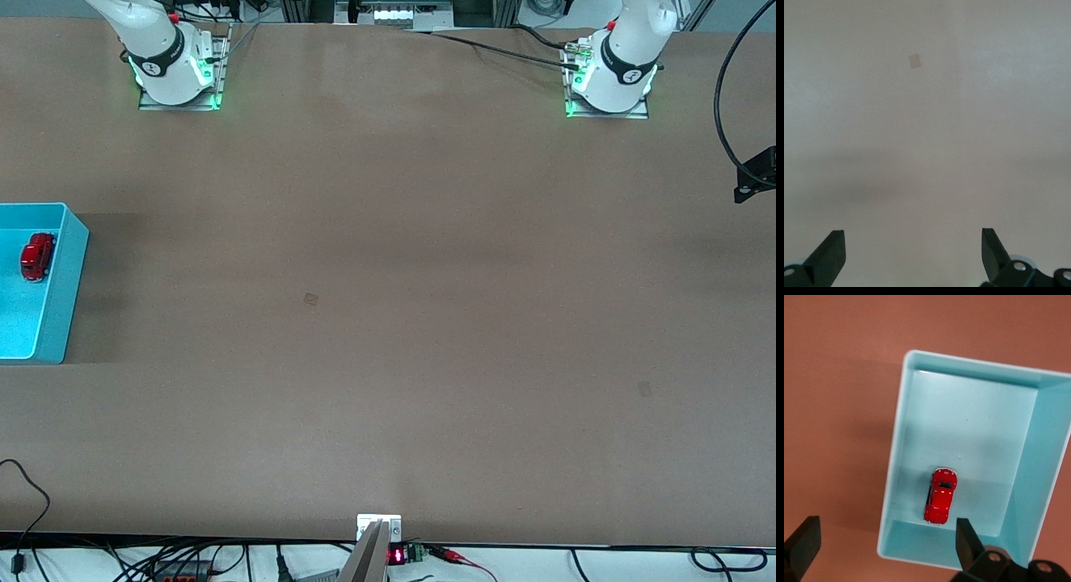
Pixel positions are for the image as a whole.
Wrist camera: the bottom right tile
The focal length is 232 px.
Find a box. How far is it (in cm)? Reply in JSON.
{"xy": [1047, 450], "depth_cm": 35.3}
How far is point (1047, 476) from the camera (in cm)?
34.5
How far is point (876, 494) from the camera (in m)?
0.456
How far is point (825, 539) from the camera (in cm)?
48.3
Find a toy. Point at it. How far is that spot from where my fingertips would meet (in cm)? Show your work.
Where the fingertips would meet: at (890, 523), depth ≈ 16.4 cm
Toy: at (941, 496), depth ≈ 40.8 cm
Ahead = object depth - fingertip depth = 40.8 - 16.4 = 24.4 cm
Right of the fingertips ≈ 7.3 cm
Down from the fingertips ≈ 4.0 cm
Straight-line distance = sqrt(ahead^2 + right^2 + down^2) = sqrt(24.4^2 + 7.3^2 + 4.0^2) = 25.8 cm
